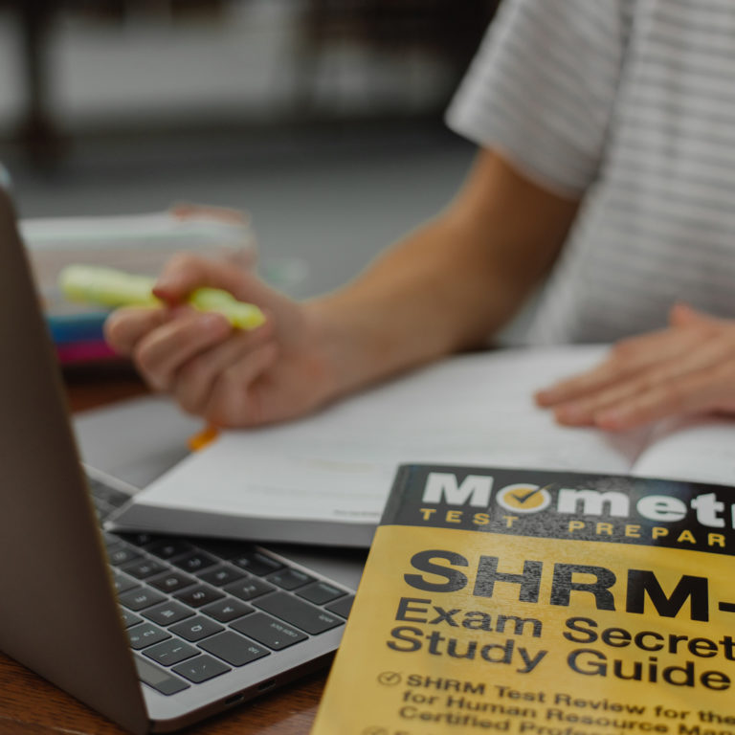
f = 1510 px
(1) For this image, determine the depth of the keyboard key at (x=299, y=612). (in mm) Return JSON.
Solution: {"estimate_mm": 590}
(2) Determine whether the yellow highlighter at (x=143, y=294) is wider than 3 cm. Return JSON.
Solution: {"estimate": false}
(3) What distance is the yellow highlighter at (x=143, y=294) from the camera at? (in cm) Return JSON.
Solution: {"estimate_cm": 78.9}
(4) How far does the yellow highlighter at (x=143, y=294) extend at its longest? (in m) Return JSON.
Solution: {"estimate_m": 0.110}
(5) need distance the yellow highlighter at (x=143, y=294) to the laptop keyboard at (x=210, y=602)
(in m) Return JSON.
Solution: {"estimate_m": 0.240}
